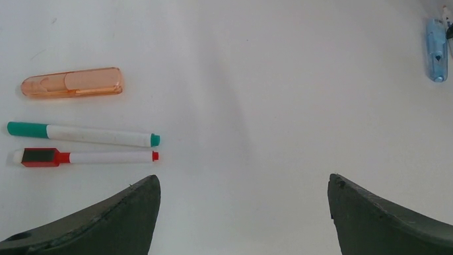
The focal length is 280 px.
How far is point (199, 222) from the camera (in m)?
0.238
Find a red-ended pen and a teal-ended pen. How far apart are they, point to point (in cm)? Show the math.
Red-ended pen: at (34, 157), depth: about 22.6 cm
Teal-ended pen: at (20, 129), depth: about 23.7 cm
Difference in the image plane: about 3.1 cm
Depth difference = 23.7 - 22.6 = 1.1 cm
Straight-line distance = sqrt(difference in the image plane^2 + depth difference^2) = sqrt(3.1^2 + 1.1^2) = 3.3 cm
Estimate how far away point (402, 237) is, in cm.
7.9
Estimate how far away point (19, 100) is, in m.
0.253
